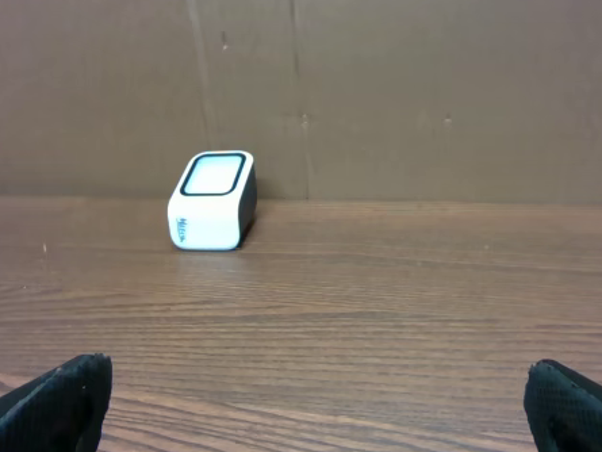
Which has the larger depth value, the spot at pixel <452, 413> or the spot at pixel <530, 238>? the spot at pixel <530, 238>
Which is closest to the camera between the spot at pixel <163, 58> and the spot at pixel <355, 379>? the spot at pixel <355, 379>
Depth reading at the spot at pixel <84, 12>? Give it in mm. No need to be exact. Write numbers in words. six hundred thirty-four millimetres
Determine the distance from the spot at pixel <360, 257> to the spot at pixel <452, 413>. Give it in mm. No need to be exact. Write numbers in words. two hundred twenty-four millimetres
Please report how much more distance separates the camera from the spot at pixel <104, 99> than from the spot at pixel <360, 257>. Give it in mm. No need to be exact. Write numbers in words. one hundred eighty-seven millimetres
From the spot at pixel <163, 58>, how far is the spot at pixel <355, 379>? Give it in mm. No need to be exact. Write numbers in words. five hundred twenty-three millimetres
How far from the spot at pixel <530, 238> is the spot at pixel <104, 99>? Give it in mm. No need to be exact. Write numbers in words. six hundred forty millimetres
